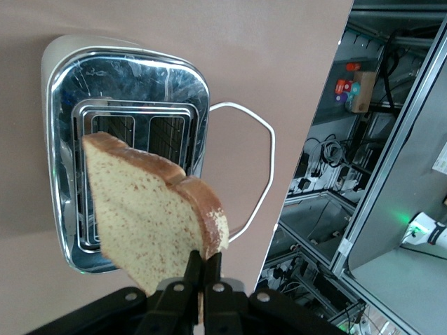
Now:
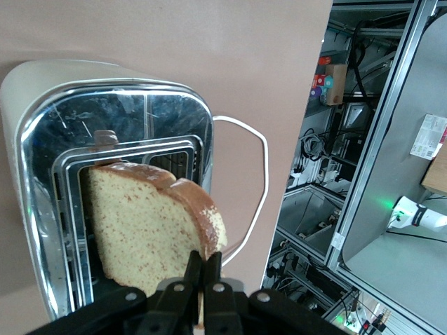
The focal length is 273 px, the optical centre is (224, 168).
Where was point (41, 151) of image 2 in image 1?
[65, 97]
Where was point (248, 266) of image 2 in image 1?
[247, 253]
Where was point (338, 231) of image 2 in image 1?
[346, 237]
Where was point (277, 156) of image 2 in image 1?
[284, 149]
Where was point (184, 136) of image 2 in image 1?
[182, 103]
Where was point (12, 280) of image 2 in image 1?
[35, 222]
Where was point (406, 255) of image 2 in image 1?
[418, 272]
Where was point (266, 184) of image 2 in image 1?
[271, 175]
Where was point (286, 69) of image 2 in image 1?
[299, 66]
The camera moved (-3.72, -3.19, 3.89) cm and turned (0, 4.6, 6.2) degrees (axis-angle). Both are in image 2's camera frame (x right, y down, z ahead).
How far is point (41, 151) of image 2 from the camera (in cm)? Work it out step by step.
In image 1: (65, 97)
Lens distortion: small
Corrected for the turn = (65, 97) rotated by (0, -4.6, -6.2) degrees = (27, 113)
Disparity in y = 113 - 151 = -38 px
Pixels from centre = 113 - 168 = -55 px
Depth = (focal length * move down - pixels from centre * move ahead) / disparity = (273 * (-3.19) - (-55) * 3.89) / (-38) = (-870.87 - (-213.95)) / (-38) = -656.92 / (-38) = 17.3 cm
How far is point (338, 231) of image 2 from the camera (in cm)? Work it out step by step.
In image 1: (346, 237)
Lens distortion: small
Corrected for the turn = (346, 237) rotated by (0, -4.6, -6.2) degrees = (327, 223)
Disparity in x = 327 - 338 = -11 px
Pixels from centre = 327 - 224 = 103 px
Depth = (focal length * move right - pixels from centre * move ahead) / disparity = (273 * (-3.72) - 103 * 3.89) / (-11) = (-1015.56 - 400.67) / (-11) = -1416.23 / (-11) = 128.7 cm
